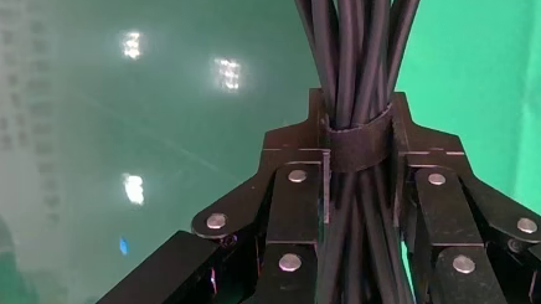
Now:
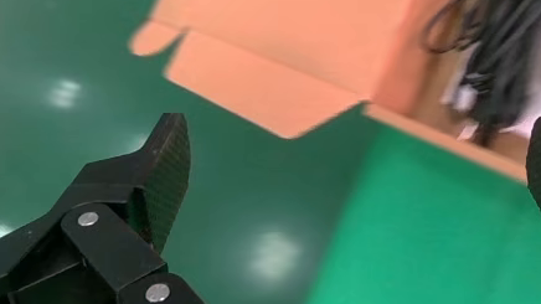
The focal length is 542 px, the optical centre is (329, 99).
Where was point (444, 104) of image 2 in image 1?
out of view
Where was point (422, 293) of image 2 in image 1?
out of view
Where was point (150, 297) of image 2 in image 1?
on the gripper
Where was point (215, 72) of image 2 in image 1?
out of view
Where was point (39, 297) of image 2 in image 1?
on the gripper
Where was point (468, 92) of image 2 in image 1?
out of view
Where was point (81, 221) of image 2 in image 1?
on the gripper
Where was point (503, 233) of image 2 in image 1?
out of view
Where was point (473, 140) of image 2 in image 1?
out of view
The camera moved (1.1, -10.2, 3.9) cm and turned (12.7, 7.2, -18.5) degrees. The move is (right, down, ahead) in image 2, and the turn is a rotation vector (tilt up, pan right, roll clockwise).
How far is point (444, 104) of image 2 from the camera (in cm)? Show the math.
Same point in image 1: out of view, so can't triangulate
Depth by eye ≈ 32.4 cm
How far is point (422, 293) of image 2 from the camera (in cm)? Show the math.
Same point in image 1: out of view, so can't triangulate
Depth by eye ≈ 31.5 cm
